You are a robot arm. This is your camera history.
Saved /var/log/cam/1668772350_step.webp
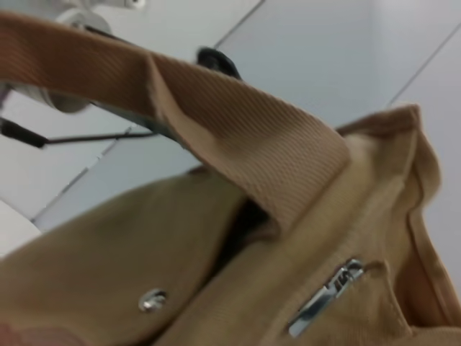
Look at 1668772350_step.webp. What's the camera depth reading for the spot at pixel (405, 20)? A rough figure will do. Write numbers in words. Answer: Thirty-two inches.
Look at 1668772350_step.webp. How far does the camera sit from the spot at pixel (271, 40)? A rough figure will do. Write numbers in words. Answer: Thirty-five inches.
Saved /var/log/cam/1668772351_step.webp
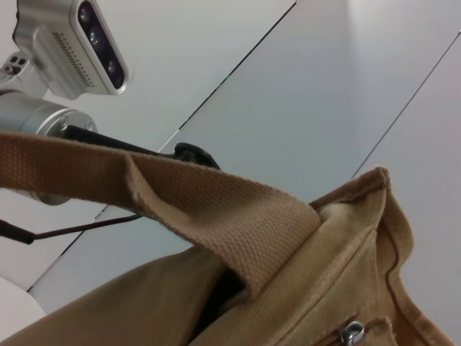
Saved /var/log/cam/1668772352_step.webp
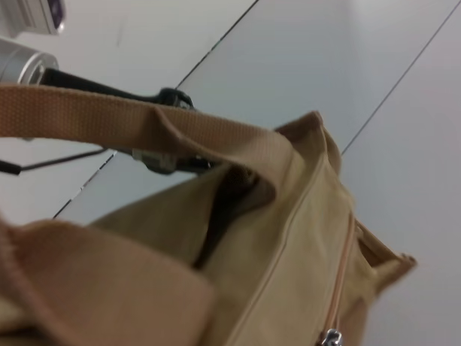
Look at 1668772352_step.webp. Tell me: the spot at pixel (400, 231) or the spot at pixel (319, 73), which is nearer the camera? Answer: The spot at pixel (400, 231).
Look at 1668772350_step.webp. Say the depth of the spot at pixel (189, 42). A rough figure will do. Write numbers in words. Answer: Thirty-five inches.
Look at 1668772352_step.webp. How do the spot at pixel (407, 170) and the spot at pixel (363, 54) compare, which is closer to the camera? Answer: The spot at pixel (407, 170).
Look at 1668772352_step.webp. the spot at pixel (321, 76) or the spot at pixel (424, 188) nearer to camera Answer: The spot at pixel (424, 188).
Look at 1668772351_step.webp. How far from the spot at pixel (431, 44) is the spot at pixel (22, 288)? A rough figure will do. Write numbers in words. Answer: Thirty-five inches.
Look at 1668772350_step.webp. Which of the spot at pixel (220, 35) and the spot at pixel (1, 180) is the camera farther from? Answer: The spot at pixel (220, 35).
